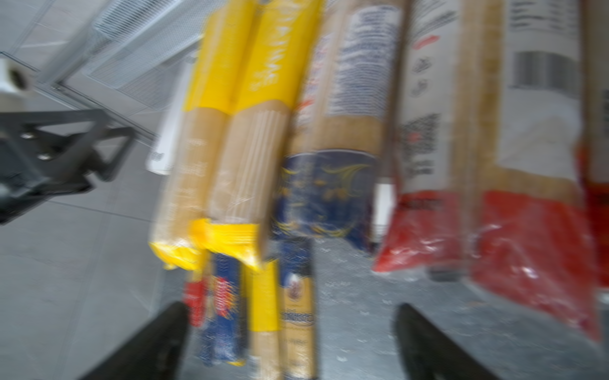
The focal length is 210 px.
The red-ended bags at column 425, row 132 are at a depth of 0.116 m.
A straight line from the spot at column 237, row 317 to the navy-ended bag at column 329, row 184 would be 0.497 m long.
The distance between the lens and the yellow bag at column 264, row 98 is 0.181 m.
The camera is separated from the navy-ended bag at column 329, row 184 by 0.133 m.
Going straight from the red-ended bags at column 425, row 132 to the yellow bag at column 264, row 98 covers 0.124 m.
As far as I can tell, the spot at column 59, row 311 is 0.584 m from the camera.
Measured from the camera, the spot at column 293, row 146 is 0.164 m away.
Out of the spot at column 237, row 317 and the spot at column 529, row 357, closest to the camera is the spot at column 529, row 357.
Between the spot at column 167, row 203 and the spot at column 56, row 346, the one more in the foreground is the spot at column 167, row 203.
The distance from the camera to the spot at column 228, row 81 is 0.222 m.
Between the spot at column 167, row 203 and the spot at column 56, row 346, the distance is 0.744 m.
